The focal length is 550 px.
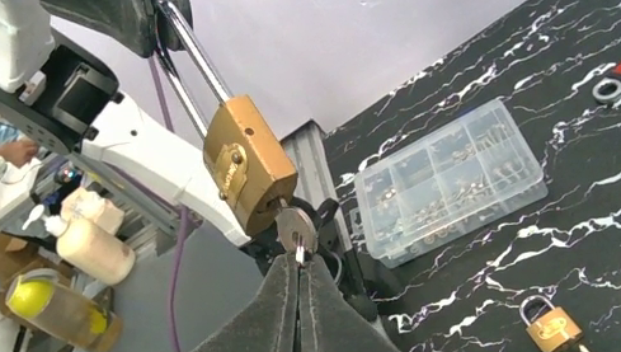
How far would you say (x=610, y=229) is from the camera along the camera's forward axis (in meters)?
0.51

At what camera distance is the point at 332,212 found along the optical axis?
2.270 feet

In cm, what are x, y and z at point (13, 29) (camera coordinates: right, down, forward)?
(-22.7, -11.1, 42.0)

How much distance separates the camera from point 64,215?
1.01m

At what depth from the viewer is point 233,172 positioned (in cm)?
13.7

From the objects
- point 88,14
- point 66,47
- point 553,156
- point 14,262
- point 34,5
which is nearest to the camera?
point 88,14

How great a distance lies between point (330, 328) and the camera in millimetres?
91

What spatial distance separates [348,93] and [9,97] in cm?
51.9

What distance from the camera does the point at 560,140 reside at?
0.61 metres

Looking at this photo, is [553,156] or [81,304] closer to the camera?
[553,156]

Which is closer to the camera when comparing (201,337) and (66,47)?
(66,47)

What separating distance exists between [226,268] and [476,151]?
1.326ft

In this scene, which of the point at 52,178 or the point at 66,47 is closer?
the point at 66,47

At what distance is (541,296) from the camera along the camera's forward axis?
0.51m

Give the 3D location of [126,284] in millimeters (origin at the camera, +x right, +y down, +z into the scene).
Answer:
(-325, 191, 960)

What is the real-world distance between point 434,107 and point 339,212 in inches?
7.79

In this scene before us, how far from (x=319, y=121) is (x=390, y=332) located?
42.4 centimetres

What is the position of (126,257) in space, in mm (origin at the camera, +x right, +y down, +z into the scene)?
(-331, 146, 980)

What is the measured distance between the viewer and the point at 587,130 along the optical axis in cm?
59.7

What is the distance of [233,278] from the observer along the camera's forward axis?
0.79 meters

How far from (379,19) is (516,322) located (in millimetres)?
491

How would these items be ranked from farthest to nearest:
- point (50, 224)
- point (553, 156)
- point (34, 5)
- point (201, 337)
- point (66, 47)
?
point (50, 224) → point (201, 337) → point (553, 156) → point (66, 47) → point (34, 5)

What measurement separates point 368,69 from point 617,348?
21.68 inches
